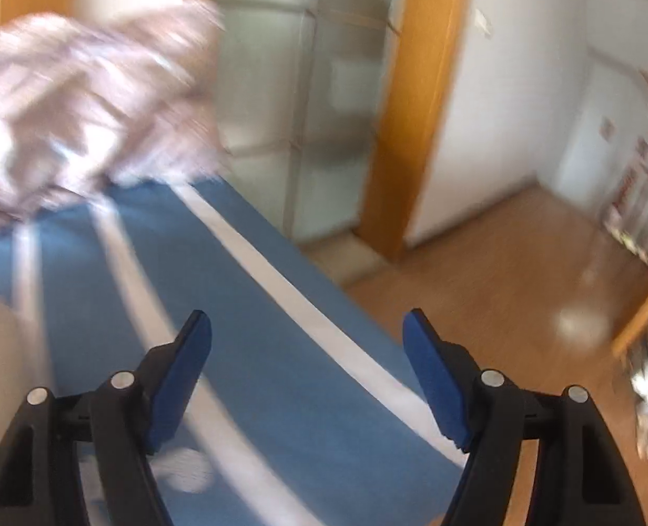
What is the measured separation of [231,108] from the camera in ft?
3.068

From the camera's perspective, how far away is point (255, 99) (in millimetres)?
970

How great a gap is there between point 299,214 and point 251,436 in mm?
1280

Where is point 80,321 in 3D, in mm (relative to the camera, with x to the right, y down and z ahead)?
(-235, 64, 244)

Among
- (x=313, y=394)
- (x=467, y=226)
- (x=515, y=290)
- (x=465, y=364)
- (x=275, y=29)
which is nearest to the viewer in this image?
(x=465, y=364)

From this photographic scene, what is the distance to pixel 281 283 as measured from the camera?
13.36 inches

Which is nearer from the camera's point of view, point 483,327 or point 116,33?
point 116,33

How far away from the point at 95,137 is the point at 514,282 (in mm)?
2057

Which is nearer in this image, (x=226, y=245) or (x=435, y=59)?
(x=226, y=245)

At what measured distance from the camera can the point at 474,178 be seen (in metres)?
1.752

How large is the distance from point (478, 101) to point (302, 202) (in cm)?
99.5

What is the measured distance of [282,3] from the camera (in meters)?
0.784

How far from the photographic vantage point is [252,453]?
0.653 feet

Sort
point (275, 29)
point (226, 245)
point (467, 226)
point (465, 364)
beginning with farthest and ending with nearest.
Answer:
point (467, 226) → point (275, 29) → point (226, 245) → point (465, 364)

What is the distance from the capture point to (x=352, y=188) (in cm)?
156.3

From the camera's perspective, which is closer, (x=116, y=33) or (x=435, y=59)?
(x=116, y=33)

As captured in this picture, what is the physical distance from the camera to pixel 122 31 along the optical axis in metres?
0.326

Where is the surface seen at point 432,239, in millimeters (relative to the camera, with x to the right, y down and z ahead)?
(646, -133, 1849)

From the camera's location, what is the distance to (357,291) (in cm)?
147.3

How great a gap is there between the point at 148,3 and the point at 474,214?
226.7 centimetres

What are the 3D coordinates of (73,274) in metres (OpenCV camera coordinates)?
(-0.282, 0.020, 0.285)

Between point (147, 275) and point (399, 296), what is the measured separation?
131.4cm

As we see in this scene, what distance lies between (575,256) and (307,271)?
2793 millimetres
